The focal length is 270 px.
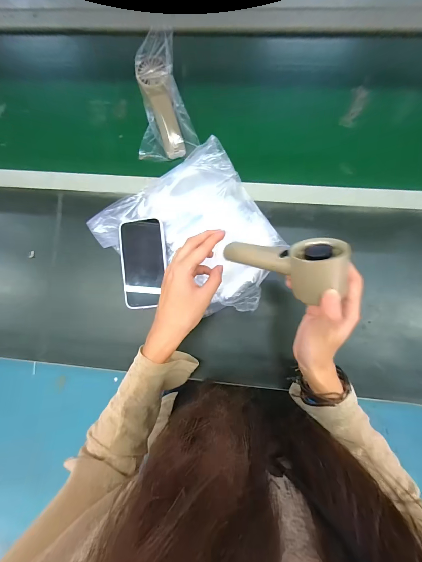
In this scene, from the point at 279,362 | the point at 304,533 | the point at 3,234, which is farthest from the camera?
the point at 3,234

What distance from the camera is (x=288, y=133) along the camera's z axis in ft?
1.64

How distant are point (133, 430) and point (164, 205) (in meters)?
0.34

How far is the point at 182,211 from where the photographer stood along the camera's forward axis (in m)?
0.45

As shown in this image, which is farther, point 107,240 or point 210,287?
point 107,240

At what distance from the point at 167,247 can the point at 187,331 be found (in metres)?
0.19

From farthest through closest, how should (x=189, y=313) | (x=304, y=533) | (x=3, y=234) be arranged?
(x=3, y=234) → (x=189, y=313) → (x=304, y=533)

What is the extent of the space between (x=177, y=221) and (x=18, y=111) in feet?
2.04

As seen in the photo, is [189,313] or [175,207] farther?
[175,207]

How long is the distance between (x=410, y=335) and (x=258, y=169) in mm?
394

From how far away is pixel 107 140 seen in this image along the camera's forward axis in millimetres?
510

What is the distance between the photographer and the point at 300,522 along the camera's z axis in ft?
0.71

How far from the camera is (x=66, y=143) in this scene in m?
0.81

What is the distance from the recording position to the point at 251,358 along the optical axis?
448 mm

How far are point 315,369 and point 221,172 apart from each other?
1.049 feet

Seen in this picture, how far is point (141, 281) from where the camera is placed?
443mm

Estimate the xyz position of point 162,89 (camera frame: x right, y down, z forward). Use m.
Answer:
(-0.078, -0.310, 0.433)

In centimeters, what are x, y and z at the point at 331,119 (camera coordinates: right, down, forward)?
(21.0, -28.3, 46.8)

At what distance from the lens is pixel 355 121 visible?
46.0cm

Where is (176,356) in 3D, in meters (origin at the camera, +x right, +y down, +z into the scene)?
(-0.053, 0.116, 0.414)

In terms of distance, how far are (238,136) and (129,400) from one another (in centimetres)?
49.2

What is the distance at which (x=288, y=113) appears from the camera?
49.0 centimetres

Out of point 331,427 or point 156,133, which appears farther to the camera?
point 156,133
